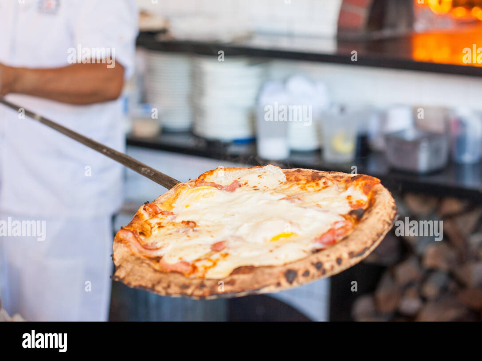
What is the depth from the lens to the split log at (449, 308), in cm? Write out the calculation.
Opposite edges: (416, 316), (475, 316)
Actual span across the line of sight ≈ 24.0 cm
Span in the image = 475 − 416 = 59 px
Focal length ≈ 640 px
Depth = focal length × actual span ÷ span in the image = 640 × 24.0 ÷ 59 = 260.3 cm
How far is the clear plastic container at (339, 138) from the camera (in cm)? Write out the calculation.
Opposite edges: (338, 106), (338, 163)
Actual span across the line of sight ≈ 23.1 cm
Span in the image = 163 − 106 = 57 px
Depth = focal length × actual span ÷ span in the image = 640 × 23.1 ÷ 57 = 259.4 cm
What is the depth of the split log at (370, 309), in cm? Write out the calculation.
Opposite edges: (351, 315), (389, 315)
Actual span across the line of sight ≈ 16.8 cm
Span in the image = 389 − 351 = 38 px
Depth = focal length × actual span ÷ span in the image = 640 × 16.8 ÷ 38 = 282.9 cm
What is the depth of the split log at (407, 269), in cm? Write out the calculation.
Opposite edges: (394, 278), (420, 265)
Actual span across the line of sight ≈ 12.2 cm
Span in the image = √((420 − 394)² + (278 − 265)²) = 29 px
Depth = focal length × actual span ÷ span in the image = 640 × 12.2 ÷ 29 = 269.2 cm
